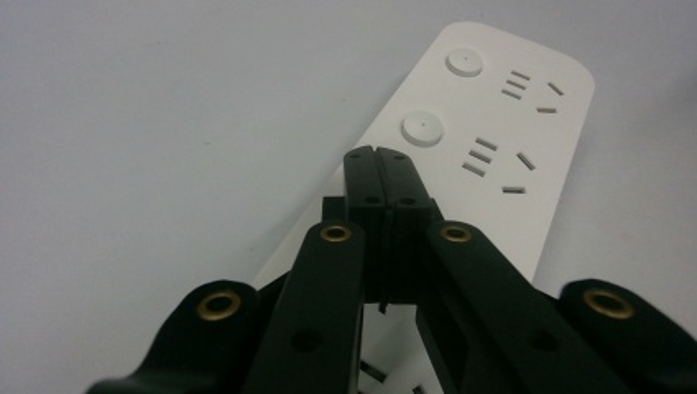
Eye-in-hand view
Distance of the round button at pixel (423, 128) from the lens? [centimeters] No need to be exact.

13 cm

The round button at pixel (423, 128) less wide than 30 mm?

Yes

